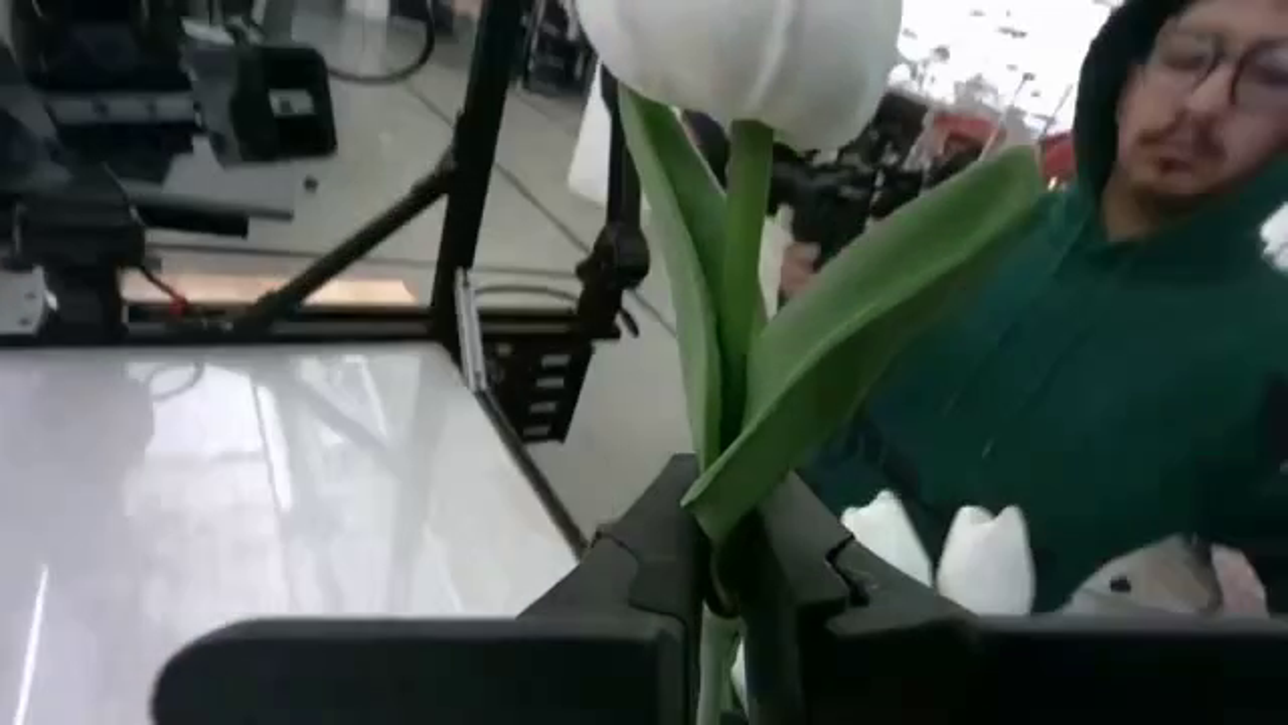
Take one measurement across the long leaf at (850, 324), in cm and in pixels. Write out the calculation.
Actual size ≈ 1.4 cm
Edge pixels: (813, 287), (889, 363)
Apparent size = √((889 − 813)² + (363 − 287)²) = 107 px
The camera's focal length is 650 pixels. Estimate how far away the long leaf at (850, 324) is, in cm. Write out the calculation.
Distance from the camera = focal length × actual size ÷ apparent size = 650 × 1.4 ÷ 107 = 8.5 cm
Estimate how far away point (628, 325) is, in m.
1.027
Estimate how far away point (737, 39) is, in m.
0.078
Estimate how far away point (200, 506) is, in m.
0.521
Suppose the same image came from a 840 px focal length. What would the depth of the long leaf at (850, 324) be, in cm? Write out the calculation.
Distance from the camera = focal length × actual size ÷ apparent size = 840 × 1.4 ÷ 107 = 11.0 cm
